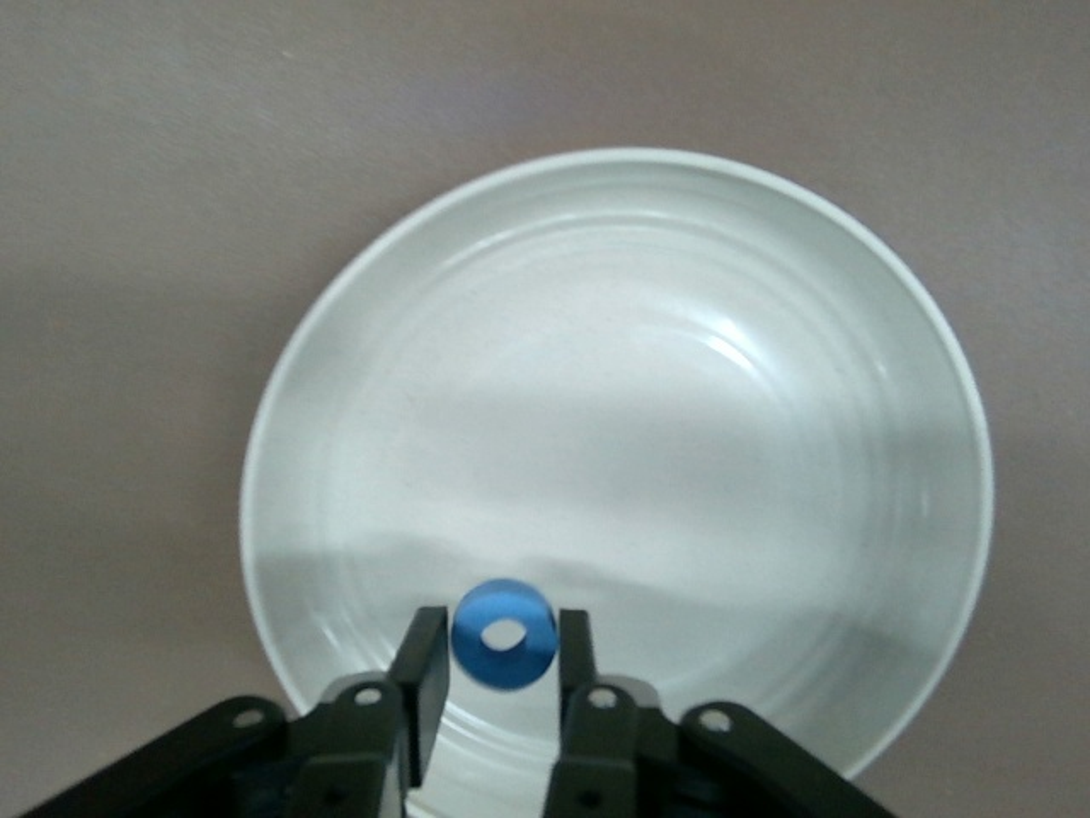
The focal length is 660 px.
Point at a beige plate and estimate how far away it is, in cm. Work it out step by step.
Location: (683, 343)
Endpoints: (261, 403), (993, 492)
Apparent size = √((993 - 261)² + (492 - 403)²) = 737 px
Actual size ≈ 19.2 cm
Depth = focal length × actual size / apparent size = 660 × 19.2 / 737 = 17.2 cm
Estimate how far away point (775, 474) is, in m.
0.19
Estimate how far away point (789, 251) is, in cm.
17.0
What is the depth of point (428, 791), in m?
0.19
